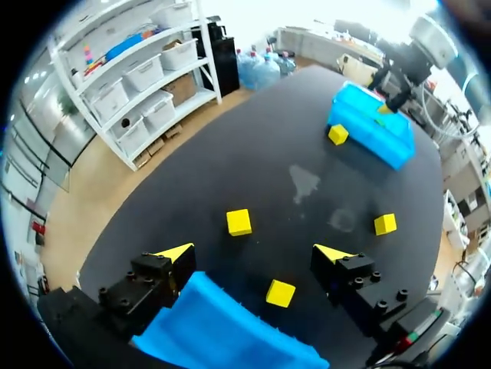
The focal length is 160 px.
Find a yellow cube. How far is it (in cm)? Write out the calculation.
Pixel: (238, 219)
Edge pixels: (237, 211), (241, 234)
Size in pixels = sqrt((241 - 237)^2 + (234 - 211)^2) = 23 px
Actual size ≈ 3.4 cm
Distance = focal length * actual size / size in pixels = 160 * 3.4 / 23 = 23.7 cm
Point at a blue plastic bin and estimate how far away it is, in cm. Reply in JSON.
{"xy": [377, 140], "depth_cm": 26.5}
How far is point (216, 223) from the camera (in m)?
0.25
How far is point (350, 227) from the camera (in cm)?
23.2
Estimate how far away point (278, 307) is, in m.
0.19
